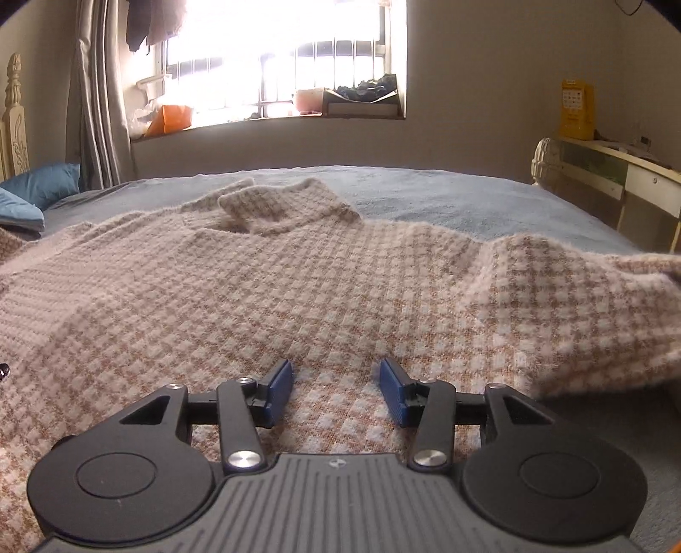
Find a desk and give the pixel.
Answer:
(617, 170)

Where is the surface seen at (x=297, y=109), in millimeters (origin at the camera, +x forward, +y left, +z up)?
(1575, 229, 1010)

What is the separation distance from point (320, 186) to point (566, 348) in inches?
12.75

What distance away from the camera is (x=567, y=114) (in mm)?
947

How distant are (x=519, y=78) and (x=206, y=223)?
1449mm

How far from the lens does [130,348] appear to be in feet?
0.502

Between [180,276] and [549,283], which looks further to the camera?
[180,276]

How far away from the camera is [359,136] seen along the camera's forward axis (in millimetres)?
1265

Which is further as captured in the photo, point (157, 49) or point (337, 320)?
point (157, 49)

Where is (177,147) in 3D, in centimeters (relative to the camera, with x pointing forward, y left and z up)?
(132.3, 79.5, 70.4)

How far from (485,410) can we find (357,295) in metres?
0.130

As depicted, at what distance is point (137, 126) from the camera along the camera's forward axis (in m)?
1.345

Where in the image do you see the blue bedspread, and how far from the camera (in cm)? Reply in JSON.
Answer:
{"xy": [468, 200], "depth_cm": 44.9}

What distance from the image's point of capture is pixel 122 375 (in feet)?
0.445

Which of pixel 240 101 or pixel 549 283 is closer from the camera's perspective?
pixel 549 283

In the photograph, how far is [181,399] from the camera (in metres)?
0.078

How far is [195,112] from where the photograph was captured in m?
1.502

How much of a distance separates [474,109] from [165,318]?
4.667 ft

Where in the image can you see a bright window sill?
(278, 113)

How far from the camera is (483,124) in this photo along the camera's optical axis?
1.150 meters
